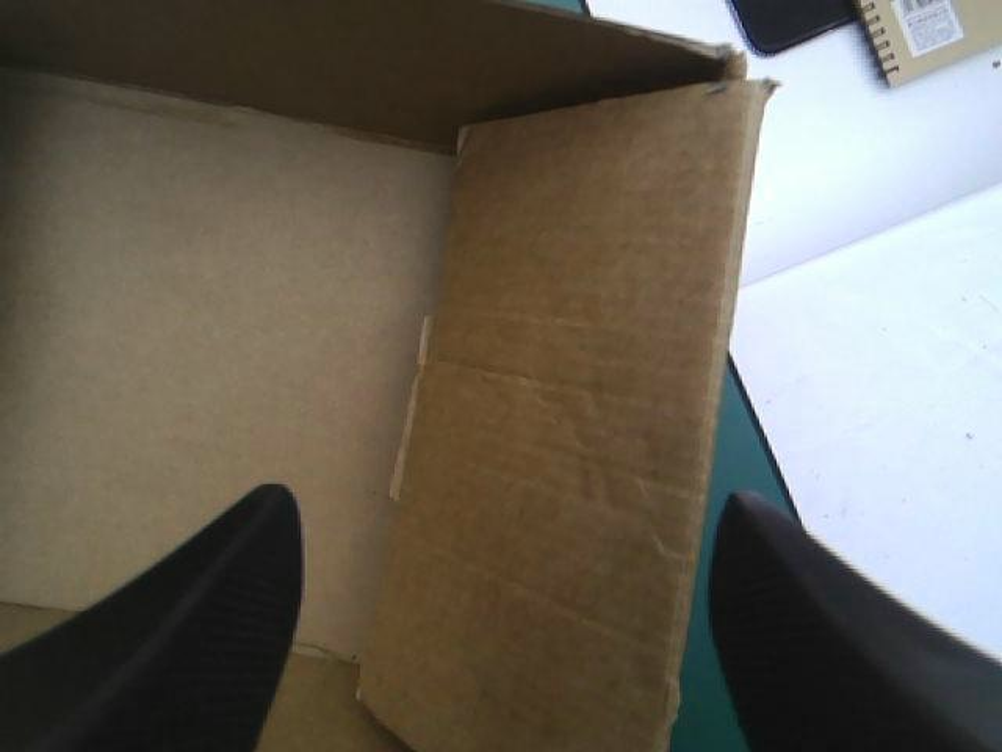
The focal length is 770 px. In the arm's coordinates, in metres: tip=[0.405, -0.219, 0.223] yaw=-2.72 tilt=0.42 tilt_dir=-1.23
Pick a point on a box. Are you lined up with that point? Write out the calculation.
Box: at (245, 180)
Going straight down, the gripper lands at: (491, 476)
Error right in the image ≈ -0.085 m
Error up in the image ≈ 0.093 m
Image right, in the arm's axes = (cos(yaw), sin(yaw)) = (cos(-2.72), sin(-2.72)) = (-0.912, -0.409)
Image up, in the arm's axes = (-sin(yaw), cos(yaw)) = (0.409, -0.912)
Move = error right × image right + error up × image up = -0.085 × (-0.912, -0.409) + 0.093 × (0.409, -0.912) = (0.116, -0.050) m
New position = tip + move = (0.405, -0.219) + (0.116, -0.050) = (0.521, -0.269) m
Length of the move = √(0.116² + (-0.050)²) = 0.126 m
Lined up (within 0.02 m)? 0.126 ≥ 0.02, so no
